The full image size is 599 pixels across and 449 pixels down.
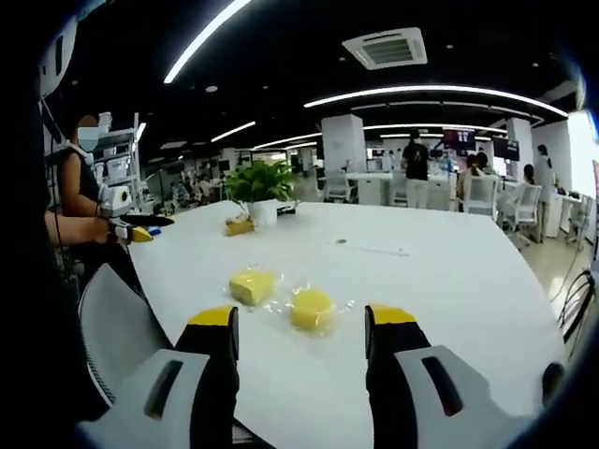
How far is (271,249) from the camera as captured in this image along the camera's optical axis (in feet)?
2.28

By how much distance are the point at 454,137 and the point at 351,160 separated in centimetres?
329.9

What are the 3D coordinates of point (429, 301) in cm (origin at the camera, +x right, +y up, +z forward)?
(26.6, -16.8, 32.3)

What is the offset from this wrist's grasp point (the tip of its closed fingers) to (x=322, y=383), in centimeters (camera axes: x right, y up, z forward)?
(1.9, -17.0, 7.6)

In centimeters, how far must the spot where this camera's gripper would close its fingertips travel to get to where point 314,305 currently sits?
22.2

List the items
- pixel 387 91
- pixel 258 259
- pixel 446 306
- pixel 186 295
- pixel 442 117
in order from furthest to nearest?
pixel 442 117
pixel 387 91
pixel 258 259
pixel 186 295
pixel 446 306

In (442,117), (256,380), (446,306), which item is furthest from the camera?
(442,117)

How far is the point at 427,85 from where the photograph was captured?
2.57m

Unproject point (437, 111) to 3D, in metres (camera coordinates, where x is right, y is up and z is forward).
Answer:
(4.190, 3.350, 4.288)

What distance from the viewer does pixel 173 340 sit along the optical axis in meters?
0.27

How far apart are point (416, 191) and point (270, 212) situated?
95.55 inches

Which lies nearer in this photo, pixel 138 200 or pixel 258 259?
pixel 258 259

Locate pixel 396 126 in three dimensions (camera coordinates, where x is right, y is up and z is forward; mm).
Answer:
(3040, 3001, 5253)

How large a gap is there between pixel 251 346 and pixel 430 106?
634.7cm

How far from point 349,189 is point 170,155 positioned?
5.31 m

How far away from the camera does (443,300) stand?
1.018ft

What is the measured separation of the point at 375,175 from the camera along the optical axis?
3.30 metres

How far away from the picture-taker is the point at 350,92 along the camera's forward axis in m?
3.42

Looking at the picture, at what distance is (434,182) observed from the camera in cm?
247.7

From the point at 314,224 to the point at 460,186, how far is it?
2.37m

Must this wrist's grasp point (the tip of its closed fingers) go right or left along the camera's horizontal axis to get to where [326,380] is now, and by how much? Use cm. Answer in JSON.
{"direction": "right", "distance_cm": 2.4}

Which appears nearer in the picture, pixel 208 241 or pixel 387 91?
pixel 208 241

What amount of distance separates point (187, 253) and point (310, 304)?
2.001ft

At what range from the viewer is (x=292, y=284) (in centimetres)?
46.6

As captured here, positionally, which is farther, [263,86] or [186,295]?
[263,86]

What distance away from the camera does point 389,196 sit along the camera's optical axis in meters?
3.20

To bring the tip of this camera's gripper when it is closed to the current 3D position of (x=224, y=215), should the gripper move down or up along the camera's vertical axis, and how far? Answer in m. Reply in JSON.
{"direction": "up", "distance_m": 0.094}
